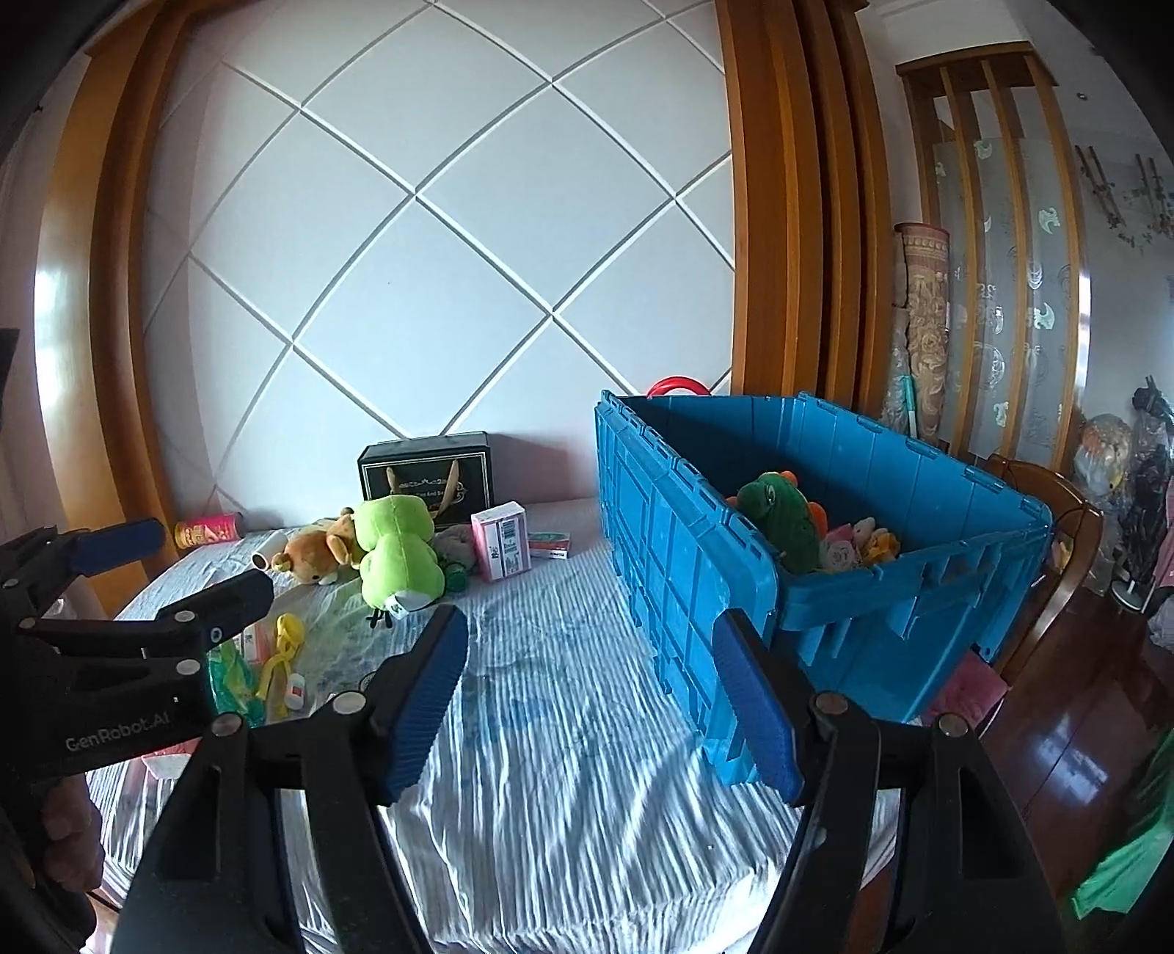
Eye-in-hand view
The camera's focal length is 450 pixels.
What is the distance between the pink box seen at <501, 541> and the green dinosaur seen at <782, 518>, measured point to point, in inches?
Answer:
18.8 in
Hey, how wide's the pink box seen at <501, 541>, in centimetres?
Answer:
9.0 cm
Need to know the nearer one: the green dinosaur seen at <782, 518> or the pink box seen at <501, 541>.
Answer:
the green dinosaur
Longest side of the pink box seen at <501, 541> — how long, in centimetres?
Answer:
12.7 cm
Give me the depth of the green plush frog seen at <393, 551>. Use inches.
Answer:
25.9 in
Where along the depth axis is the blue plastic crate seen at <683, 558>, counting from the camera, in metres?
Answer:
0.356 m
